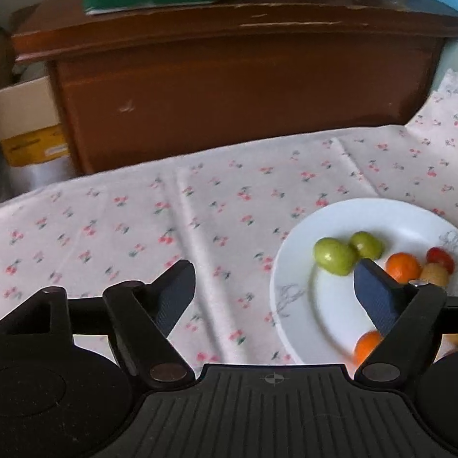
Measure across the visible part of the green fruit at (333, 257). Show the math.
True size ≈ 2.6 cm
Opposite edges: (327, 270), (341, 242)
Size in the image = √((341 − 327)² + (270 − 242)²) = 31 px
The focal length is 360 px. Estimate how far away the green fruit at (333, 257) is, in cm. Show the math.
Depth = focal length × true size ÷ size in the image = 360 × 2.6 ÷ 31 = 30.2 cm
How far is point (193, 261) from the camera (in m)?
0.292
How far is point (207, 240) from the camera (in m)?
0.310
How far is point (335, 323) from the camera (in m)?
0.257
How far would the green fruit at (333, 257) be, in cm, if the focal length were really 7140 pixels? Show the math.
Depth = focal length × true size ÷ size in the image = 7140 × 2.6 ÷ 31 = 598.8 cm
